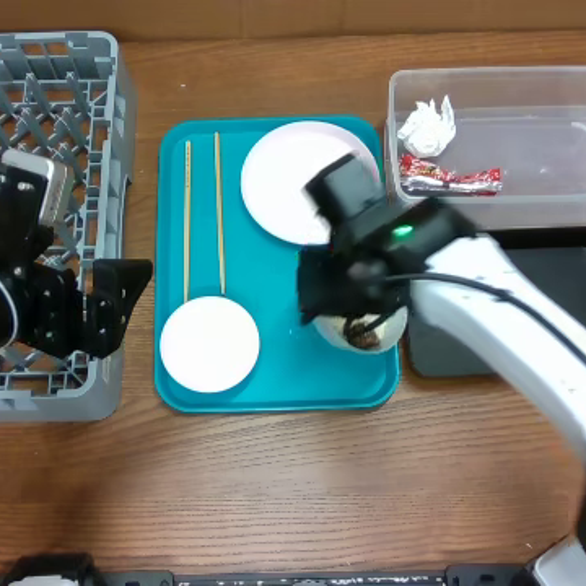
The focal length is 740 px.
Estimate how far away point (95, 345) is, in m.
0.511
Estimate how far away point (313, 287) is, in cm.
71.9
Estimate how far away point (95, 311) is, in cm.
49.8
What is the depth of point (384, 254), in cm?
57.9
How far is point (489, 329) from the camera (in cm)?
50.8
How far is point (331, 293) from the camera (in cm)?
72.1
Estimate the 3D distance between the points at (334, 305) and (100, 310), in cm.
28.9
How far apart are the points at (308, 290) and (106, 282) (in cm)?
26.9
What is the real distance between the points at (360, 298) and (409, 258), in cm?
15.0
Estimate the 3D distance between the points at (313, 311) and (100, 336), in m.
0.269
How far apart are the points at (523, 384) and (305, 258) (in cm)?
27.2
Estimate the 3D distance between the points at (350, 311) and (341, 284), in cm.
4.3
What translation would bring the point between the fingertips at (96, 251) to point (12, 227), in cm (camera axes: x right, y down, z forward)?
-6.0, -1.7, -2.2
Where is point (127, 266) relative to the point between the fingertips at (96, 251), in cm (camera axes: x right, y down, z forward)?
3.6, 1.4, -6.8
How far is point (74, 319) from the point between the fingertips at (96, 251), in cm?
8.7
